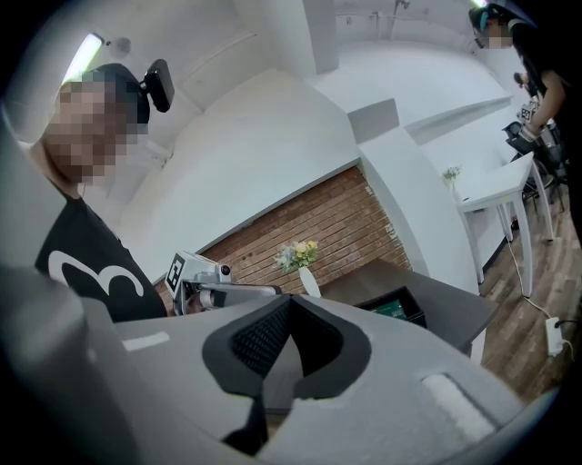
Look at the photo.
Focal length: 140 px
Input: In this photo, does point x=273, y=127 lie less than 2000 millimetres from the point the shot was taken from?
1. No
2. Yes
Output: 2
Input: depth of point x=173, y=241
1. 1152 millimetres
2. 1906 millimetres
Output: 1
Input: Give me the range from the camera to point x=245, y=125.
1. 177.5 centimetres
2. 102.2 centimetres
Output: 2
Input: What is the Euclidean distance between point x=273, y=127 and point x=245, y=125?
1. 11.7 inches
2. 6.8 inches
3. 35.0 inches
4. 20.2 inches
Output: 1
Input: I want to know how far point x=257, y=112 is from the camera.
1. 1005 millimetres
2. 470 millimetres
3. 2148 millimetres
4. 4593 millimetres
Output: 1
